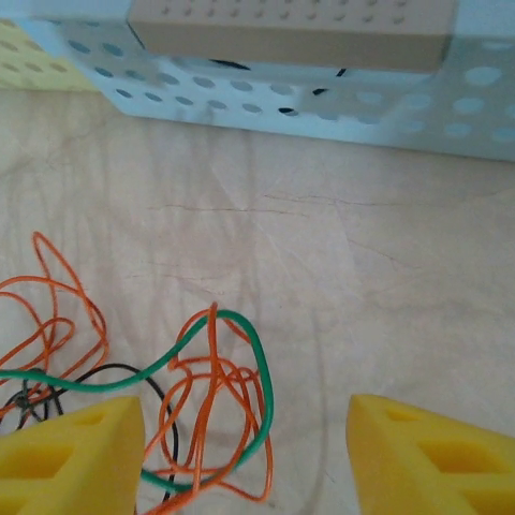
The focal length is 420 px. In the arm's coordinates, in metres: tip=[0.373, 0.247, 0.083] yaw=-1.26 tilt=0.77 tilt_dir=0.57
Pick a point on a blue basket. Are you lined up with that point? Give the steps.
Blue basket: at (505, 96)
Going straight down, the gripper lands at: (288, 402)
Gap right in the image ≈ 0.072 m
Gap up in the image ≈ 0.083 m
Image right, in the arm's axes = (cos(yaw), sin(yaw)) = (cos(-1.26), sin(-1.26)) = (0.306, -0.952)
Image up, in the arm's axes = (-sin(yaw), cos(yaw)) = (0.952, 0.306)
Move = gap right · image right + gap up · image up = 0.072 · (0.306, -0.952) + 0.083 · (0.952, 0.306) = (0.101, -0.043) m
Goal = tip + move = (0.373, 0.247) + (0.101, -0.043) = (0.474, 0.204) m
Length of the move = √(0.101² + (-0.043)²) = 0.110 m
Lined up (within 0.02 m)? 0.110 ≥ 0.02, so no
